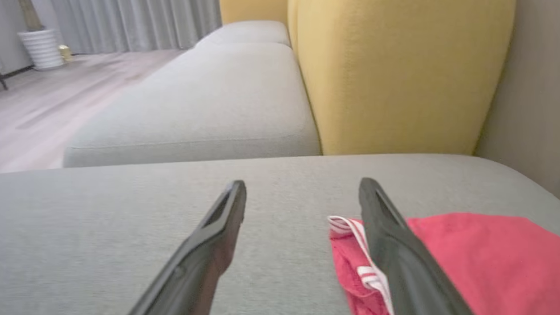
- Give me the depth of the spot at pixel x=266, y=85.
1: 1.759 metres 2: 0.816 metres
- 2: 0.816 metres
- Distance of the spot at pixel x=493, y=73 from the lens?
1: 0.466 metres 2: 0.256 metres
- 1: 0.466 metres
- How far is the garment @ x=503, y=274 from where the picture was taken?
1: 0.787 metres 2: 0.390 metres 3: 0.193 metres 4: 0.096 metres
- 3: 0.193 metres
- the spot at pixel x=541, y=13 further than 0.3 metres from cam
1: Yes 2: No
- 1: Yes
- Find which of the spot at pixel x=133, y=75 and the spot at pixel x=257, y=170 lies farther from the camera.
1: the spot at pixel x=133, y=75 2: the spot at pixel x=257, y=170
- 1: the spot at pixel x=133, y=75
- Tell me the distance from the camera to the spot at pixel x=237, y=175.
1: 0.719 metres 2: 0.396 metres
- 2: 0.396 metres
